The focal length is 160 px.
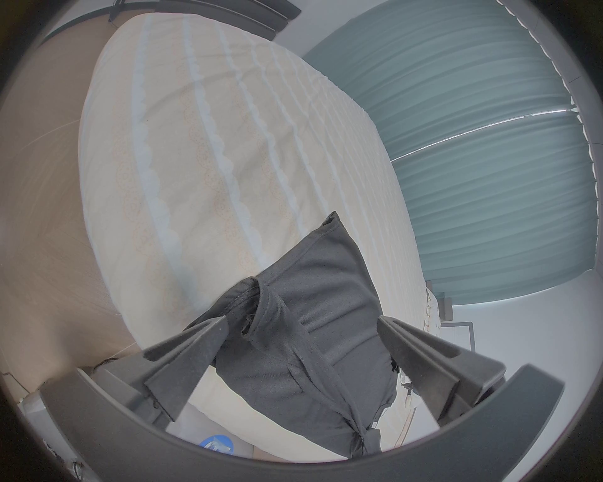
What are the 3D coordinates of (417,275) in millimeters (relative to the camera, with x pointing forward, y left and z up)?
(959, -807, -232)

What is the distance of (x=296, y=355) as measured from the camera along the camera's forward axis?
0.558ft

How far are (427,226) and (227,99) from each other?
5.761 ft

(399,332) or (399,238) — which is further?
(399,238)

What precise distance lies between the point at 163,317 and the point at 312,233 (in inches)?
7.79

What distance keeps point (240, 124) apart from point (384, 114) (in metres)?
1.603

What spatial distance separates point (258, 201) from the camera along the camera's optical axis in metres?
0.179

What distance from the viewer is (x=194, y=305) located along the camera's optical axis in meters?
0.116

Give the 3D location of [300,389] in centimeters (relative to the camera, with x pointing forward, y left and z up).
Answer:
(15.8, 0.0, -18.1)

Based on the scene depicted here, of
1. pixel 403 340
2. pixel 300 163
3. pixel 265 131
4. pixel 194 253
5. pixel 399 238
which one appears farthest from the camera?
pixel 399 238

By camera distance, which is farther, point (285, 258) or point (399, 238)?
point (399, 238)

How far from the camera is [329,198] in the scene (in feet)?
0.943

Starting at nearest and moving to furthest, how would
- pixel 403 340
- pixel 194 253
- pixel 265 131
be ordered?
1. pixel 403 340
2. pixel 194 253
3. pixel 265 131

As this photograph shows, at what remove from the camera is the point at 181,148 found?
122 millimetres

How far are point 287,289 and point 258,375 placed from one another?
0.100 m

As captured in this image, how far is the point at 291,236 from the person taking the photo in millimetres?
206

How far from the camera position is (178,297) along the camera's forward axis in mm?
108

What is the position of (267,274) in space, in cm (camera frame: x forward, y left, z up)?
(17.1, 3.5, -3.5)

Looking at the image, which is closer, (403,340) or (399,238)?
(403,340)

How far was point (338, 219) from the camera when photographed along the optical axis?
27.3 centimetres

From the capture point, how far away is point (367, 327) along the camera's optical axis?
300 mm

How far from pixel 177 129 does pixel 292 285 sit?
0.697ft

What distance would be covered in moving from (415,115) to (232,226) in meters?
1.710
